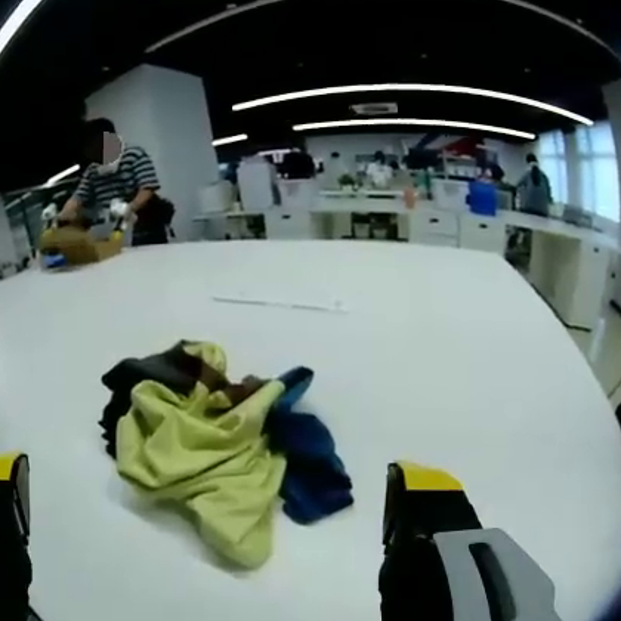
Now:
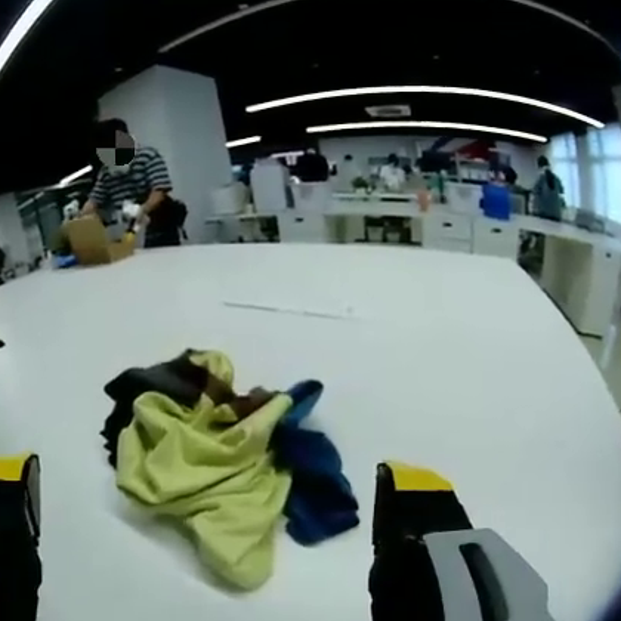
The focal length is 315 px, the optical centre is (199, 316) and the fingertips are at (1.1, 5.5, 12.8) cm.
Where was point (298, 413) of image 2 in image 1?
[291, 397]
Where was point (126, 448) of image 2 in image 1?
[124, 436]
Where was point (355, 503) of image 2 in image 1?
[349, 482]
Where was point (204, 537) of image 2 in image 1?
[206, 518]
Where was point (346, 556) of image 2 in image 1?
[343, 535]
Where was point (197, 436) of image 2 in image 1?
[194, 422]
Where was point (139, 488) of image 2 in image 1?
[140, 473]
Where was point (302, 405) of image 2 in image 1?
[294, 390]
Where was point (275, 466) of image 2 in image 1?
[270, 449]
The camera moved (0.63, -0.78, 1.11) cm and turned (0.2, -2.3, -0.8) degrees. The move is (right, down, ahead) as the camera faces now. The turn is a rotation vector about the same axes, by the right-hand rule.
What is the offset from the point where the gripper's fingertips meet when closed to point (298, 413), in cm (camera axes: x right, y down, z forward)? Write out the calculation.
Same point in image 1: (291, 397)
Lens distortion: too large to triangulate
Estimated depth ≈ 26.5 cm
Right of the camera ≈ 8.9 cm
Down from the camera ≈ 8.8 cm
Offset = (right, down, depth) − fingertips = (8.9, 8.8, 26.5) − (1.1, 5.5, 12.8) = (7.8, 3.3, 13.7) cm
Would the fingertips close on that exact spot? no
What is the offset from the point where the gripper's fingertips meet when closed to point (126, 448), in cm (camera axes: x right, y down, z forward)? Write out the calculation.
Same point in image 1: (124, 436)
Lens distortion: too large to triangulate
Estimated depth ≈ 24.0 cm
Right of the camera ≈ -6.1 cm
Down from the camera ≈ 11.0 cm
Offset = (right, down, depth) − fingertips = (-6.1, 11.0, 24.0) − (1.1, 5.5, 12.8) = (-7.2, 5.5, 11.2) cm
Would the fingertips close on that exact spot? no
